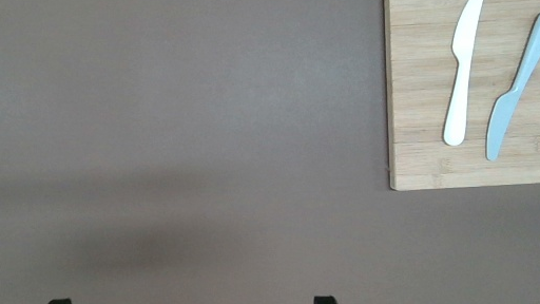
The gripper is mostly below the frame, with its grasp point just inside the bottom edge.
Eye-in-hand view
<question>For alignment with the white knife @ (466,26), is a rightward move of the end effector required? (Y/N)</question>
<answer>Y</answer>
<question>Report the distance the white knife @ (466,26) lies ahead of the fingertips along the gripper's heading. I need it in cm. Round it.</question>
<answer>30</answer>
